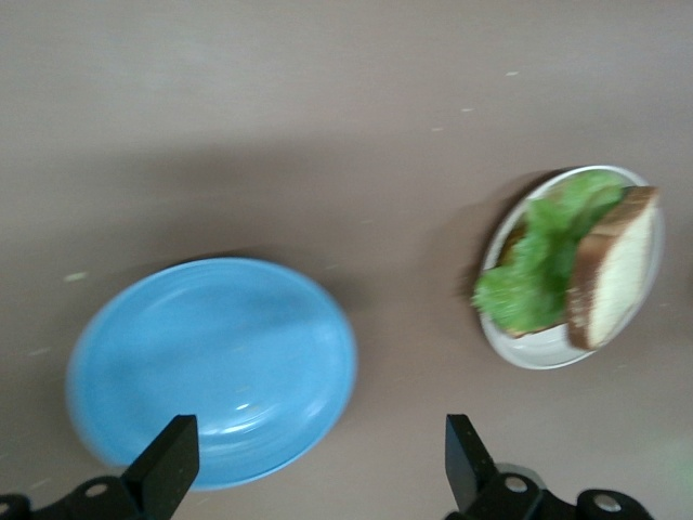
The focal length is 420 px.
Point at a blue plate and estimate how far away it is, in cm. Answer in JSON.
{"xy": [211, 363], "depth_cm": 32.8}
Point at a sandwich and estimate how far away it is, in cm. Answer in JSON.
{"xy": [585, 271], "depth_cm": 32.6}
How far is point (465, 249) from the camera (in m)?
0.374
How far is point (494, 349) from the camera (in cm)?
42.4
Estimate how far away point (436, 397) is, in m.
0.421
